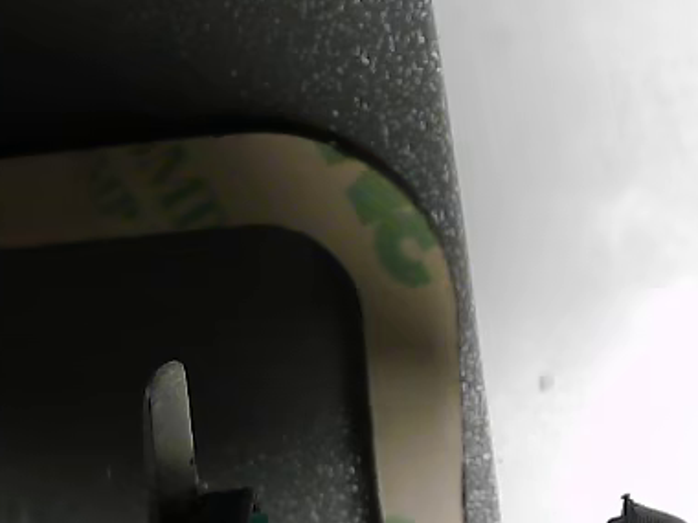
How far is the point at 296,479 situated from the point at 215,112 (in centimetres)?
4.7

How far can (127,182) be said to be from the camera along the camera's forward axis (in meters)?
0.14

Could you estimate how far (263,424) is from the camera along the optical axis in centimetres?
15.2

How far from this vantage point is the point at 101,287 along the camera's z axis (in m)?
0.14

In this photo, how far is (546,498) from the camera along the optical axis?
161 mm

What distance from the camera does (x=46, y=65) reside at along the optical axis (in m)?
0.14

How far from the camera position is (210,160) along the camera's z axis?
0.459 feet

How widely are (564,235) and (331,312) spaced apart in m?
0.03

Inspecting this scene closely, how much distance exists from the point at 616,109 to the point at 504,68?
0.01 meters

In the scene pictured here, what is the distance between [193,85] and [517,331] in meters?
0.05

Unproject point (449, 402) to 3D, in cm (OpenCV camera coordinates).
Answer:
(1.2, 1.7, 15.1)

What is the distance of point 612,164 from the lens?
145 mm

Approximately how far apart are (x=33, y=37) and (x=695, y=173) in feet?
0.26

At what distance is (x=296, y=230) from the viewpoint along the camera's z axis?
5.65 inches

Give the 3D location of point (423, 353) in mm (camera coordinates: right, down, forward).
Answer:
(9, 11, 149)

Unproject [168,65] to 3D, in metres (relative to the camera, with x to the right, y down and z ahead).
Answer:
(-0.020, -0.022, 0.138)

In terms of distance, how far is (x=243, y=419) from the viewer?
0.15 metres
